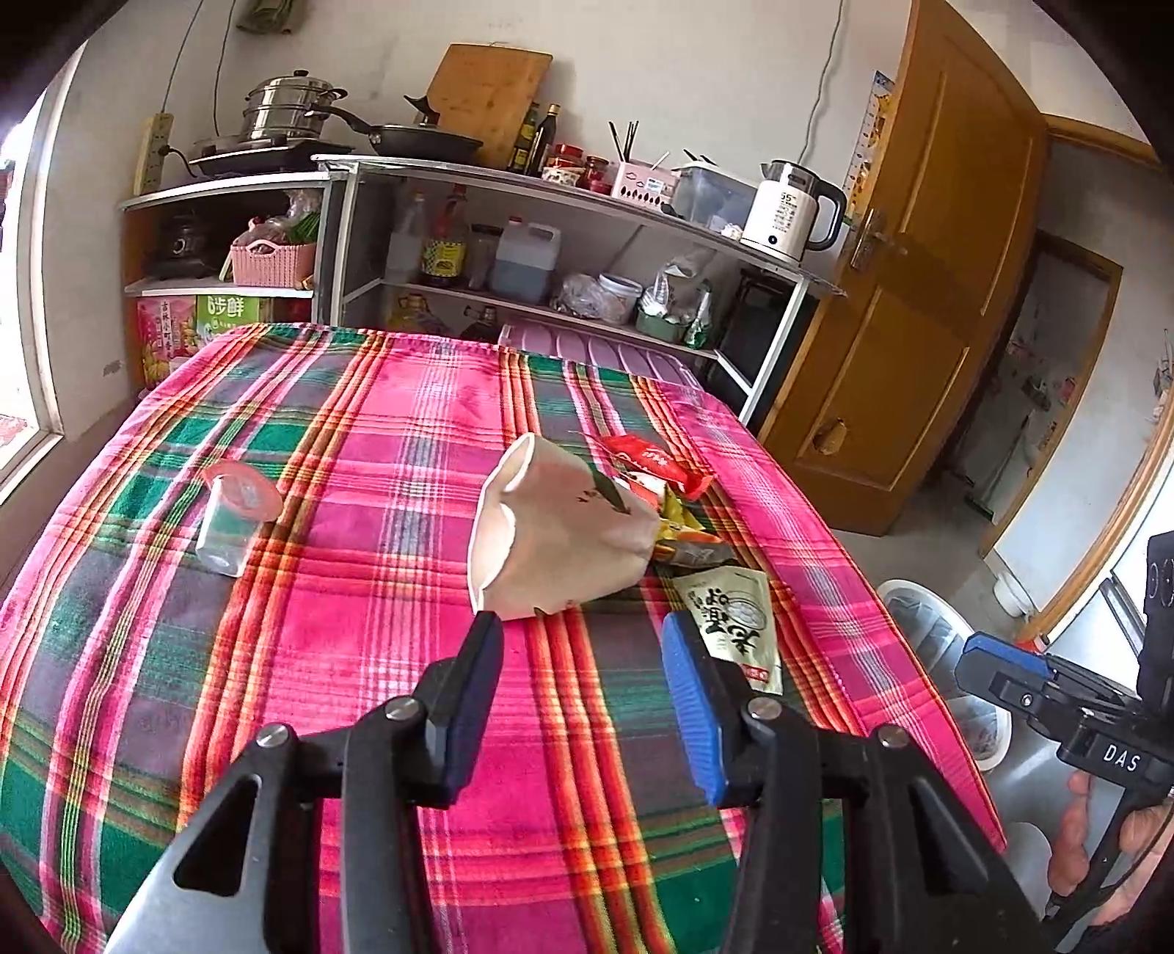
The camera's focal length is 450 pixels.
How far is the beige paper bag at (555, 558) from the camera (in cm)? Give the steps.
Real size ≈ 7.2 cm
Edges: (539, 612), (585, 461)
Apparent size = √((585 − 539)² + (612 − 461)²) = 158 px
Distance from the camera = focal length × real size / apparent size = 450 × 7.2 / 158 = 20.5 cm
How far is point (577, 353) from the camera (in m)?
1.088
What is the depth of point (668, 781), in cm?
15.6
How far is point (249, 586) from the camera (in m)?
0.166
